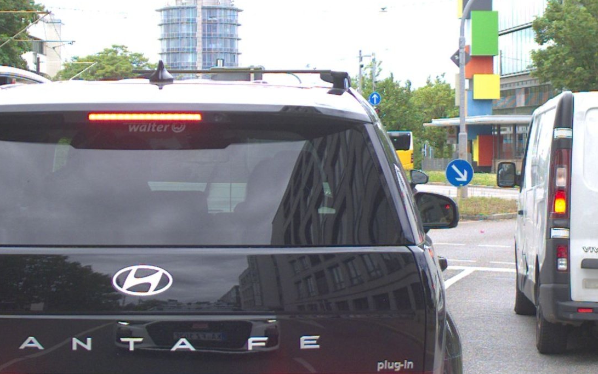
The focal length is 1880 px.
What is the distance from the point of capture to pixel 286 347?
205 inches

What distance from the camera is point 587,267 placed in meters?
13.0

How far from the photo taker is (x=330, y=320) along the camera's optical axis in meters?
5.23

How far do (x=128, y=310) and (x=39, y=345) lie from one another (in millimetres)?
283

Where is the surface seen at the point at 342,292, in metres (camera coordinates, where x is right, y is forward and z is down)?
(0.12, 5.18, 0.29)

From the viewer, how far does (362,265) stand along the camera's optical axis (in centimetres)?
522

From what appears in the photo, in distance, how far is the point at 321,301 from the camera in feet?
17.2

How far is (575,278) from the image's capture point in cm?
1298

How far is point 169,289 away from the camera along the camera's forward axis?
5056 mm

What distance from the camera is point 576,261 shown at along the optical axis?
1300 cm

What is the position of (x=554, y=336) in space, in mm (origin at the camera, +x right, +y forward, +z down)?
(1876, 13797, 1092)

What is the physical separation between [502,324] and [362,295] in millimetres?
11305

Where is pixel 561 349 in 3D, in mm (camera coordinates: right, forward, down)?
(1899, 13597, 1163)

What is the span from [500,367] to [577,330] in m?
0.70

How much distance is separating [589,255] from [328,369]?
316 inches

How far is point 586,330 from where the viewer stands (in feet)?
43.6
